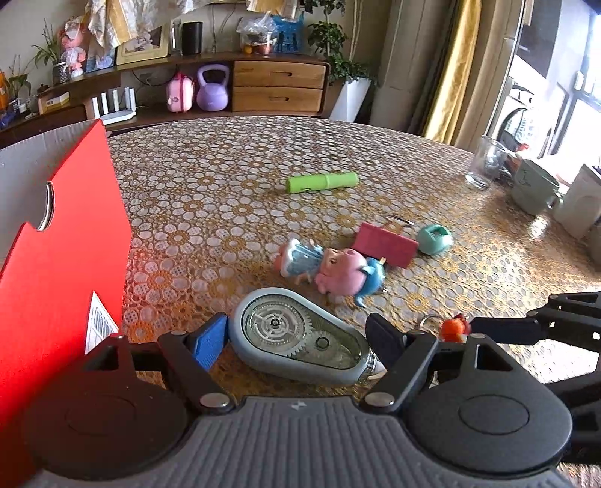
(1) the camera and the point at x=293, y=115 less than 60cm apart?
Solution: No.
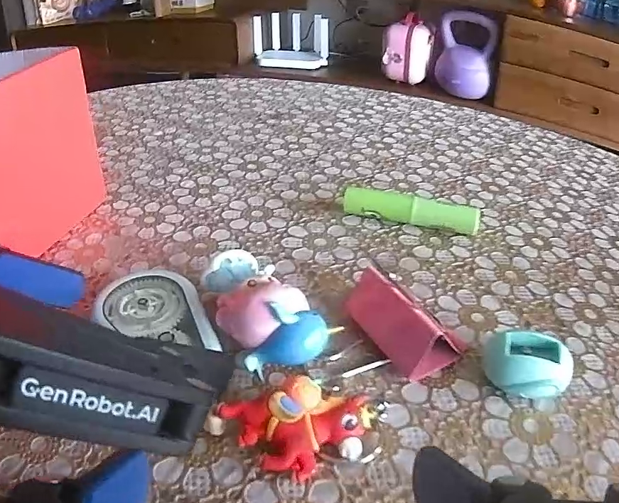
(2) the camera and the point at x=450, y=385 less than 9cm apart?
Solution: No.
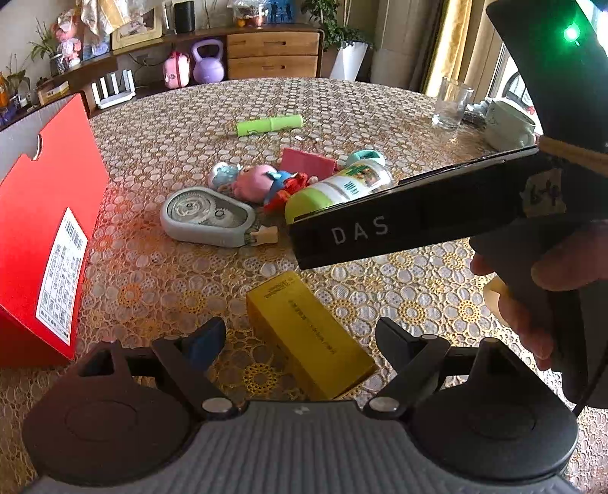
(3) the camera and the point at x=142, y=301 less than 8cm apart?
Solution: No.
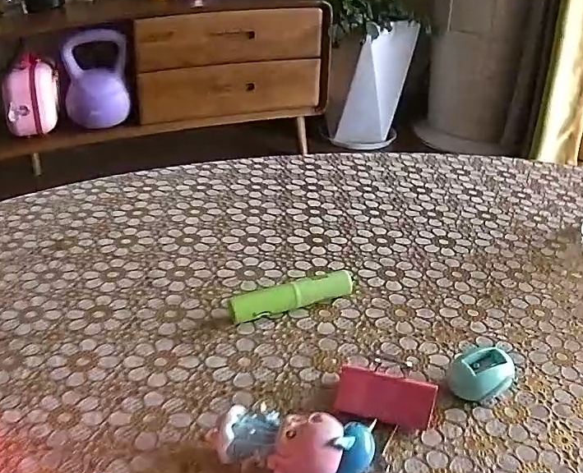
(4) the camera and the point at x=428, y=85 less than 80cm apart?
Solution: No.
